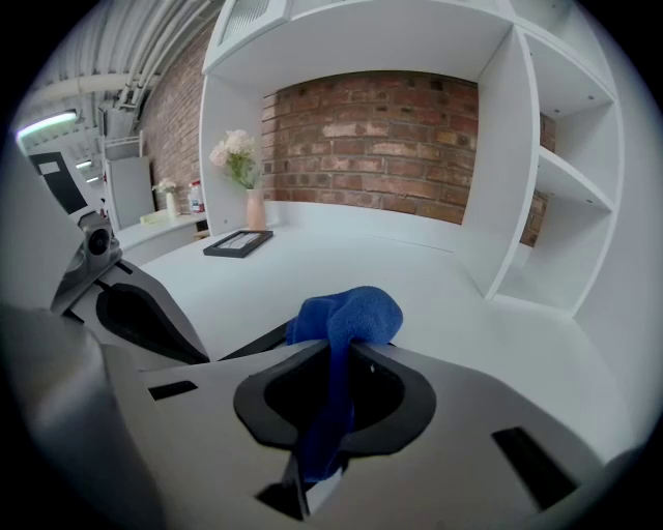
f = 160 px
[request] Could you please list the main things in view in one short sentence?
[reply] In view are a gripper, a blue cloth, a white desk with shelves, a dark picture frame, vases of flowers and brickwork.
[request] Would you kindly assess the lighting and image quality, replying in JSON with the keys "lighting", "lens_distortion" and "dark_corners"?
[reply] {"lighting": "indoor, fairly even", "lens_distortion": "strong fisheye curvature", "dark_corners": true}
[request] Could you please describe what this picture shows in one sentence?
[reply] A wide-angle view from a robot's wrist or hand-held gripper shows its jaws holding a blue cloth over a white desk with shelving, in front of exposed brick.
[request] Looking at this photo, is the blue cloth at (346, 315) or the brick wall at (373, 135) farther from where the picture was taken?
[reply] The brick wall
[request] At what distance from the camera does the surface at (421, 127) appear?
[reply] Roughly 345 millimetres
